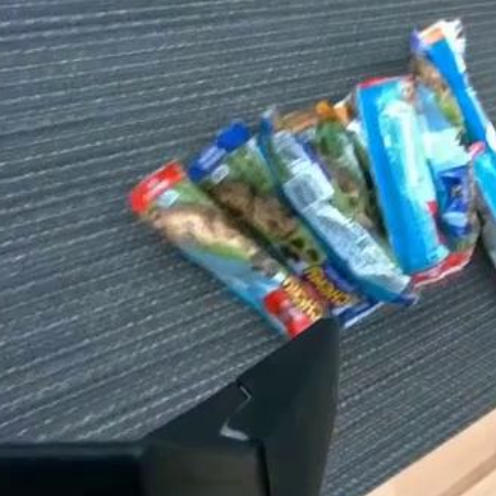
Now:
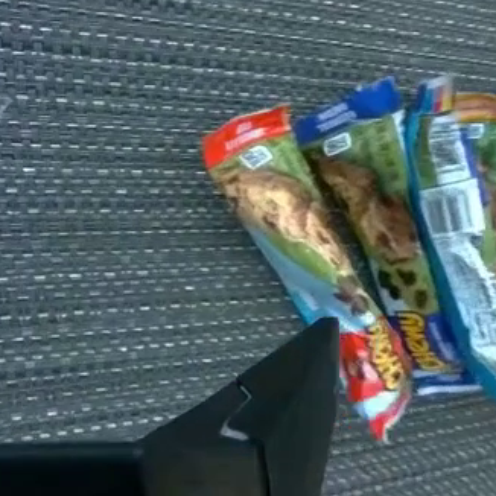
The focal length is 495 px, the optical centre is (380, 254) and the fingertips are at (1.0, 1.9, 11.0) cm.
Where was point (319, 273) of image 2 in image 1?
[236, 257]
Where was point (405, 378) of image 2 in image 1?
[326, 314]
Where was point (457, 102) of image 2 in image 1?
[288, 121]
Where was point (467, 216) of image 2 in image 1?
[319, 189]
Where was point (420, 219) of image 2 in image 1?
[290, 202]
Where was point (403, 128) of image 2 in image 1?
[259, 148]
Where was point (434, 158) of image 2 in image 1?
[284, 160]
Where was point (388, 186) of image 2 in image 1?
[261, 188]
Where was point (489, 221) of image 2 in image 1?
[337, 188]
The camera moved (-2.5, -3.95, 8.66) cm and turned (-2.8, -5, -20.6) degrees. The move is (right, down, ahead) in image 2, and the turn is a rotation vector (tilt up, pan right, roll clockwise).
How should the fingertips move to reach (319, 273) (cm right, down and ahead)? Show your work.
In image 1: (236, 257)
Lens distortion: small
Without the rotation = (236, 257) rotated by (2.8, 5, 20.6) degrees = (293, 191)
Disparity in y = 191 - 273 = -82 px
Pixels from centre = 191 - 254 = -63 px
Depth = (focal length × move down - pixels from centre × move ahead) / disparity = (495 × (-3.95) - (-63) × 8.66) / (-82) = (-1955.25 - (-545.58)) / (-82) = -1409.67 / (-82) = 17.2 cm
Right of the camera = (x - centre x) × depth / focal length = (319 - 380) × 17.2 / 495 = -2.1 cm
Down from the camera = (y - centre y) × depth / focal length = (273 - 254) × 17.2 / 495 = 0.7 cm
From the fingertips = (right, down, depth) - fingertips = (-2.1, 0.7, 17.2) - (1.0, 1.9, 11.0) = (-3.1, -1.2, 6.2) cm
Between the fingers? no
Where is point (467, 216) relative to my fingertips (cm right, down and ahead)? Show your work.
In image 1: (319, 189)
Lens distortion: small
Without the rotation = (319, 189) rotated by (2.8, 5, 20.6) degrees = (392, 155)
Disparity in x = 392 - 467 = -75 px
Pixels from centre = 392 - 380 = 12 px
Depth = (focal length × move right - pixels from centre × move ahead) / disparity = (495 × (-2.5) - 12 × 8.66) / (-75) = (-1237.5 - 103.92) / (-75) = -1341.42 / (-75) = 17.9 cm
Right of the camera = (x - centre x) × depth / focal length = (467 - 380) × 17.9 / 495 = 3.1 cm
Down from the camera = (y - centre y) × depth / focal length = (216 - 254) × 17.9 / 495 = -1.4 cm
From the fingertips = (right, down, depth) - fingertips = (3.1, -1.4, 17.9) - (1.0, 1.9, 11.0) = (2.1, -3.3, 6.9) cm
Between the fingers? no
